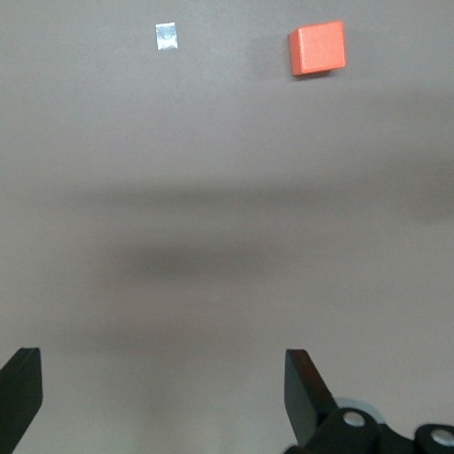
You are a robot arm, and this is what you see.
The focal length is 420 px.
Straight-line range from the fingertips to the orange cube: 0.41 metres.
